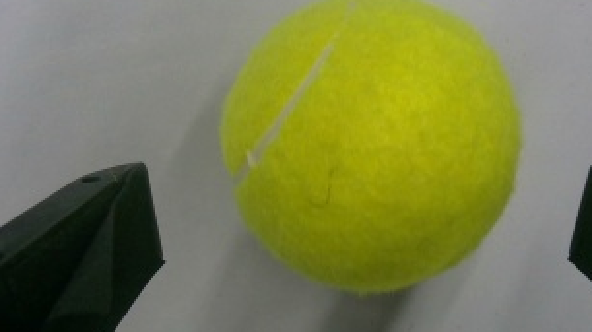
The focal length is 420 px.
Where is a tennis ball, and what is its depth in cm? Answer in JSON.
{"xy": [371, 140], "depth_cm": 7.8}
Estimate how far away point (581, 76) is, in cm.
14.3
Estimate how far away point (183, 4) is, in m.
0.127
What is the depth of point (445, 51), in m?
0.084
